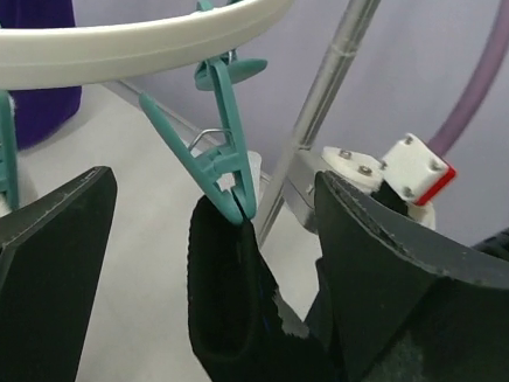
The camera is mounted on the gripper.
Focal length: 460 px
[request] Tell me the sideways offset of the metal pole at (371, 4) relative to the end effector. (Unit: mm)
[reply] 100 mm to the right
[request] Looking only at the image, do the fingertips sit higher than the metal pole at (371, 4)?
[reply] no
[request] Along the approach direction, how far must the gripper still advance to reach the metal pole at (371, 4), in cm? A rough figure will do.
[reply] 18 cm
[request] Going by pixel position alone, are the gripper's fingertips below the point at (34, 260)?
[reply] no
